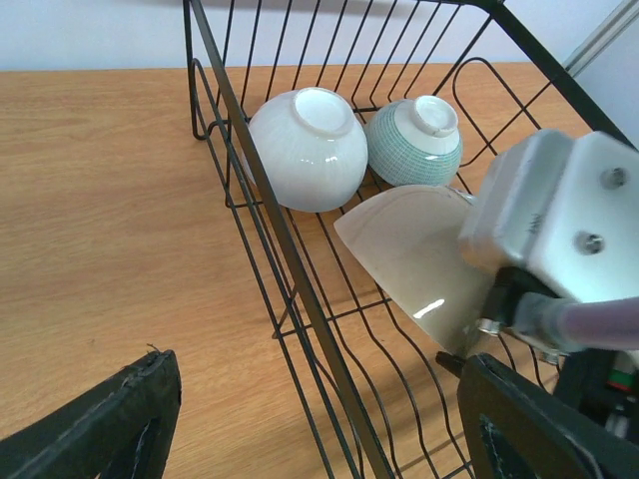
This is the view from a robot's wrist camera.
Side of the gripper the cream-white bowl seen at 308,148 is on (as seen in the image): left
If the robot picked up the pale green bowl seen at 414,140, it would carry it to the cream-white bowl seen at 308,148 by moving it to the left in the frame.
